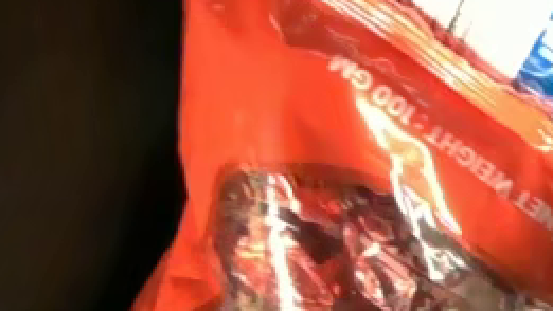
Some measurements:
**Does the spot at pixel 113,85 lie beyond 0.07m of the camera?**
Yep.

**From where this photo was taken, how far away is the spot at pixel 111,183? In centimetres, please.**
13cm.

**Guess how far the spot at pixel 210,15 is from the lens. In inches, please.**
4in.

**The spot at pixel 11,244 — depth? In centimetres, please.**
12cm.

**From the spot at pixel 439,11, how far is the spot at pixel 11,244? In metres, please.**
0.08m.

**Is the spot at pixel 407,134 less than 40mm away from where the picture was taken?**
Nope.

